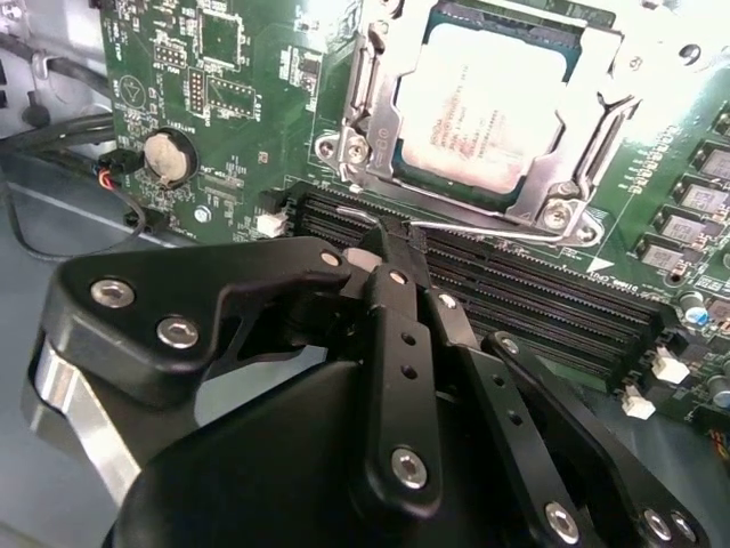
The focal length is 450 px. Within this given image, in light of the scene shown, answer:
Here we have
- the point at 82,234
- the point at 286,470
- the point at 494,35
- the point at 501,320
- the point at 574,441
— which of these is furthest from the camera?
the point at 82,234

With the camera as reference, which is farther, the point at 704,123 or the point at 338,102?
the point at 338,102

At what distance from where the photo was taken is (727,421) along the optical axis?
0.169 metres

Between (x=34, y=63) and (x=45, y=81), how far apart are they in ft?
0.042

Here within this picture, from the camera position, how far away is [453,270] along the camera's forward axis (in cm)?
17.1

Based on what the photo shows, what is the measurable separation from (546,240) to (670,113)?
4.9cm

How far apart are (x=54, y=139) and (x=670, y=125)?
0.820 feet

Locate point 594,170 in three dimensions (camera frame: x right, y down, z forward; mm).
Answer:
(69, -30, 134)

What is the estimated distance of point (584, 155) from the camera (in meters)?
0.133

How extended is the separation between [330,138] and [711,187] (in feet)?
0.385

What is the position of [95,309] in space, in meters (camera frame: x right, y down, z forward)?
(-0.039, 0.006, 0.066)

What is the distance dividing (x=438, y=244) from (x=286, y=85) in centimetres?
7.8

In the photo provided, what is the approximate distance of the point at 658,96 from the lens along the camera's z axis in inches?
4.84

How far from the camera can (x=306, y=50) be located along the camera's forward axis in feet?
0.486

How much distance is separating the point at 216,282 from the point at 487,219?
0.336 ft

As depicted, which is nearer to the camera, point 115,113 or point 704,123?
point 704,123

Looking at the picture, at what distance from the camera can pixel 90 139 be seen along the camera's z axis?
0.208 meters

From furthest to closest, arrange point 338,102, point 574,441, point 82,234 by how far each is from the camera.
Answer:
point 82,234
point 338,102
point 574,441

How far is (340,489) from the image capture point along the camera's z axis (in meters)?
0.063

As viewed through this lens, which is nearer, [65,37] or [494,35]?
[494,35]

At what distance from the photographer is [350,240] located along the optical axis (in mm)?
177

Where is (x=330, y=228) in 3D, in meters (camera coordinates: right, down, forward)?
(-0.013, -0.017, 0.177)

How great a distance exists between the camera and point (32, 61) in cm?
19.9
